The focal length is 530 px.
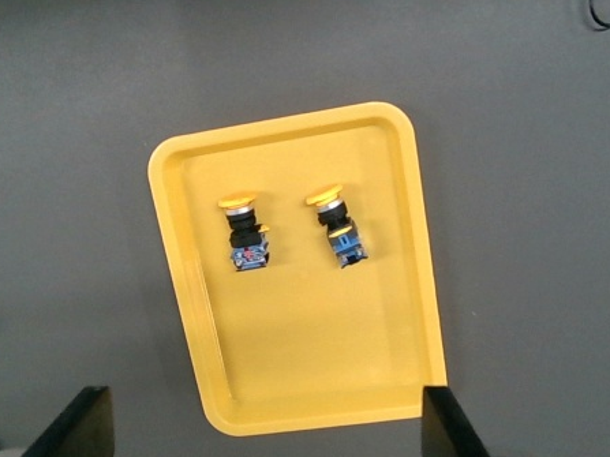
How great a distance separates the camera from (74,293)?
0.597 metres

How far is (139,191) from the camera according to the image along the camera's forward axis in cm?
56.4

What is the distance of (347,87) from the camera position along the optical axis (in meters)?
0.521

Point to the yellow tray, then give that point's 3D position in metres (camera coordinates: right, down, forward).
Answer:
(302, 338), at (-0.003, 0.122, 0.586)

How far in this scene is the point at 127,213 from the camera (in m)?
0.570

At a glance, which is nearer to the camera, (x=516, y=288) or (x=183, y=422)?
(x=516, y=288)

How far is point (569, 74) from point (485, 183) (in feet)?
0.419

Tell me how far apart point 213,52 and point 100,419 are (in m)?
0.445

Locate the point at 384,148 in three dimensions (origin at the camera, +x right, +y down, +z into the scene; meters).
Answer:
(0.079, -0.081, 0.530)

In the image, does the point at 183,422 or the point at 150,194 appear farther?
the point at 183,422

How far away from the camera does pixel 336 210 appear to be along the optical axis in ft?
1.688

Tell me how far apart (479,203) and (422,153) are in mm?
78

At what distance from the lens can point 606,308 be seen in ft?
1.816

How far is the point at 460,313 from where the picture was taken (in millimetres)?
567

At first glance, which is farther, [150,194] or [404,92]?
[150,194]

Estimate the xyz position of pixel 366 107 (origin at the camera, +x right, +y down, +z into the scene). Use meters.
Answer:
(0.058, -0.115, 0.500)

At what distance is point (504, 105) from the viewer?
1.688ft

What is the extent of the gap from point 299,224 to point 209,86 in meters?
0.169
